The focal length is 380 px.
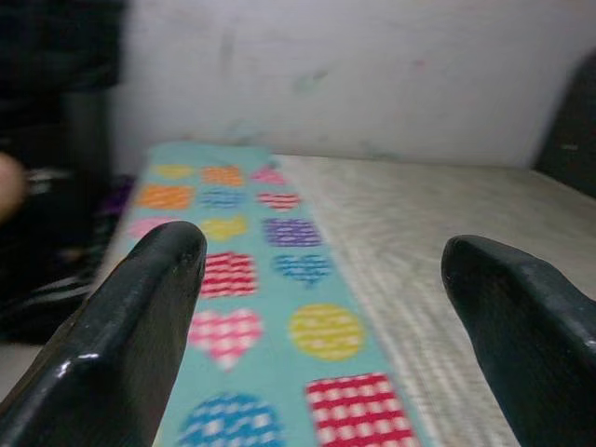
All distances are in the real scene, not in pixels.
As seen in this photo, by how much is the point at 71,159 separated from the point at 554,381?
112.1cm

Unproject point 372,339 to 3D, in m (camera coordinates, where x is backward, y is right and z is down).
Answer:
(-0.628, 0.119, 0.194)

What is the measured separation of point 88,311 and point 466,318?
80mm

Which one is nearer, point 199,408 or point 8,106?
point 199,408

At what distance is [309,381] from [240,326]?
14.5 centimetres

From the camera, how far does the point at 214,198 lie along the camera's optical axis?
98.8cm

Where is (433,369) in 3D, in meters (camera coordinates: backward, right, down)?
(-0.591, 0.207, 0.230)

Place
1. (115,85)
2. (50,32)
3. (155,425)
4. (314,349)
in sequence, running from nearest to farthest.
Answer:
(155,425)
(314,349)
(50,32)
(115,85)

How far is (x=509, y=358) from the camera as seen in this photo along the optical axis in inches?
2.87

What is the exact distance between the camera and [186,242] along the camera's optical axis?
3.50 inches

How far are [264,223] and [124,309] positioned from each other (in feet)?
2.806

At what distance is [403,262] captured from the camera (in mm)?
857

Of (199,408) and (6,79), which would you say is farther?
(6,79)

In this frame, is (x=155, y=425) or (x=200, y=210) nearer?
(x=155, y=425)

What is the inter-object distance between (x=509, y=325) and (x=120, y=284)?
2.89 inches

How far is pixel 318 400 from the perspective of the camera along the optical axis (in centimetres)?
51.1

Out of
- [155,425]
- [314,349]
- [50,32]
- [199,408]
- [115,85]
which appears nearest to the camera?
[155,425]

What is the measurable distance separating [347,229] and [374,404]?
496 mm

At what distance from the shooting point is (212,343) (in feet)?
1.884

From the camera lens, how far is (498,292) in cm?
7.7

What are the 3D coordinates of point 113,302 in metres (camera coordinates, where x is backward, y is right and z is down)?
(-0.063, -0.032, 0.013)

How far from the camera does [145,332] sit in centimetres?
6.5

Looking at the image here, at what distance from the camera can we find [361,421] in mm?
493
